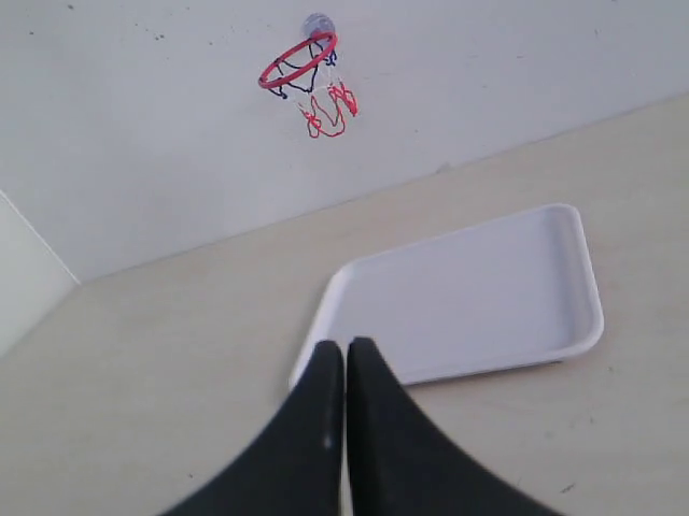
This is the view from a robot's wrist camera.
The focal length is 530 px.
### what is distance of the white tray located at x=560, y=333 to the camera
Measure in centimeters.
38.7 cm.

### Which of these is closer to the viewer: point x=321, y=245 or point x=318, y=368?
Point x=318, y=368.

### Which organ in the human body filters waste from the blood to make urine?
The kidneys filter waste from the blood to make urine.

### How far apart, point to point, are the white tray located at x=560, y=333 and point x=321, y=245 in centimeters?
38.3 cm.

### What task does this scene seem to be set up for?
It seems to be set up for dropping a ball through a small toy basketball hoop, though no ball is in view.

### Quick one: depth of point x=356, y=130 in centimeters?
72.1 cm.

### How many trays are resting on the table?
There is one tray on the table.

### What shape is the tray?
The tray is rectangular with rounded corners.

